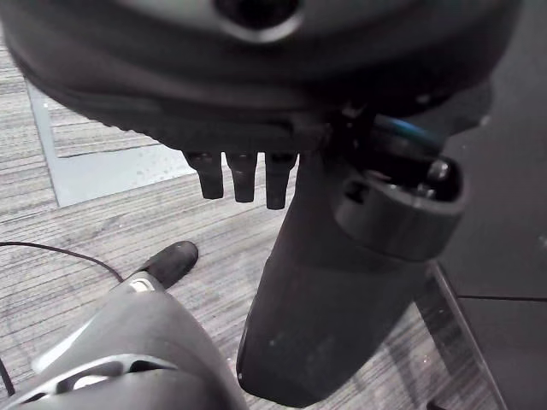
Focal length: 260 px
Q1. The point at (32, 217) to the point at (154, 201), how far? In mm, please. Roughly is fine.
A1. Around 228 millimeters.

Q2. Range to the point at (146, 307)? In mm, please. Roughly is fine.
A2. Around 194 millimeters.

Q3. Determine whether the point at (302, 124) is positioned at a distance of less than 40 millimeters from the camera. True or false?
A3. False.

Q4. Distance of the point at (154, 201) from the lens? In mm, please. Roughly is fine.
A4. Around 611 millimeters.

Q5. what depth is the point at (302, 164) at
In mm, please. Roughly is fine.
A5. Around 80 millimeters.

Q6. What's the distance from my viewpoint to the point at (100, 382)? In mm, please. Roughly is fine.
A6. Around 112 millimeters.

